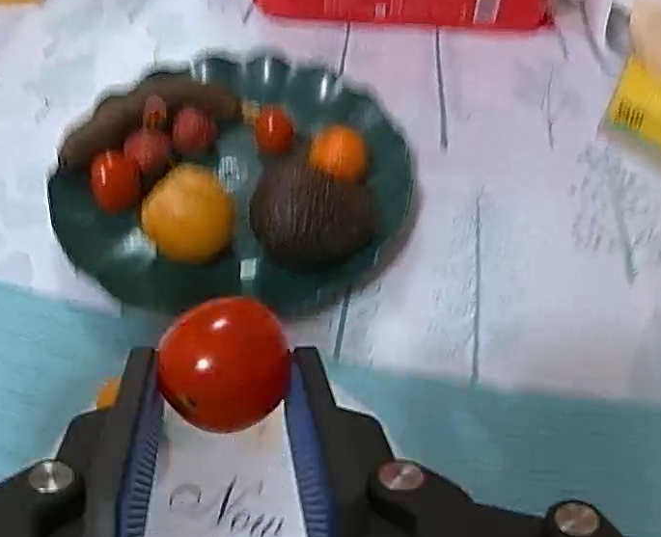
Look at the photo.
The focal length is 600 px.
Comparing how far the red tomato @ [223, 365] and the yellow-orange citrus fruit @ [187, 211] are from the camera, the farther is the yellow-orange citrus fruit.
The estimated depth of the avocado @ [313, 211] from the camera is 32.2 cm.
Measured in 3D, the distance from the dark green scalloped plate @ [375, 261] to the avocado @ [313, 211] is 6.6 cm.
